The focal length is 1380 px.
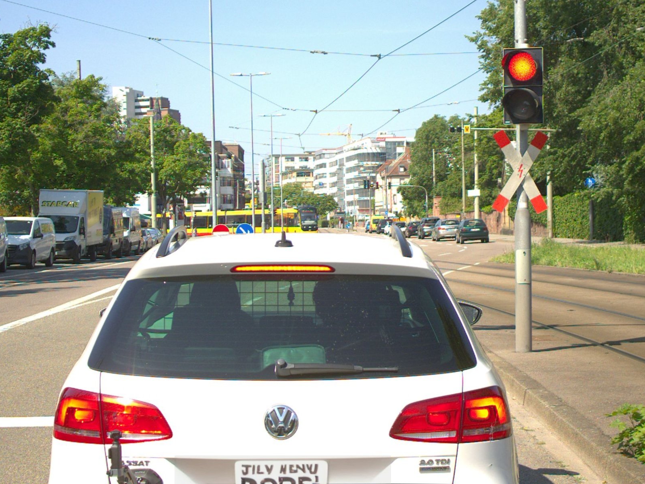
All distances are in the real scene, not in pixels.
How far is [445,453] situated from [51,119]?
2103 inches

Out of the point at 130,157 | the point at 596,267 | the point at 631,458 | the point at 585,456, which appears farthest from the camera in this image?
the point at 130,157

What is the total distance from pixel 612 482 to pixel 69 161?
66.0 meters

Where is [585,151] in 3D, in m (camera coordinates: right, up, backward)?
(11.27, 3.87, -59.28)

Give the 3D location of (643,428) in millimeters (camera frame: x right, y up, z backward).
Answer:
(1843, -1066, -7945)

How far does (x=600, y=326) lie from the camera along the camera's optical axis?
17255 mm

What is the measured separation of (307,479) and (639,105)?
49791mm

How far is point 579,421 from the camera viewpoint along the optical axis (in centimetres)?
940

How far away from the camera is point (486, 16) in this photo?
195 ft

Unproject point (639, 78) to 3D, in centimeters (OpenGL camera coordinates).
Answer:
(1212, 620, -5285)

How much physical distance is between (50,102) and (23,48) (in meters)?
2.40

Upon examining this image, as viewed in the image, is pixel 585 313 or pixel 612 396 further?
pixel 585 313

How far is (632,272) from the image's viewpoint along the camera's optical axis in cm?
3196

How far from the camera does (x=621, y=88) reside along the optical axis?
55.0 metres

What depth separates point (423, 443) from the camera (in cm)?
445

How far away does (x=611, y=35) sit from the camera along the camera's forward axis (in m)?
54.2

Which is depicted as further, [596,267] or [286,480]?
[596,267]

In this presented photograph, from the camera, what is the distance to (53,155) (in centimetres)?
6526

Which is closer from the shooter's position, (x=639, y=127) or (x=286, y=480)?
(x=286, y=480)

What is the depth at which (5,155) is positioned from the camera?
181 ft

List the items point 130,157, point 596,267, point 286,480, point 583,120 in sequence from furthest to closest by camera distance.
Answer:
1. point 130,157
2. point 583,120
3. point 596,267
4. point 286,480

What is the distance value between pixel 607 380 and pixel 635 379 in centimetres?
25

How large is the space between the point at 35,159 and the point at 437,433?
2387 inches
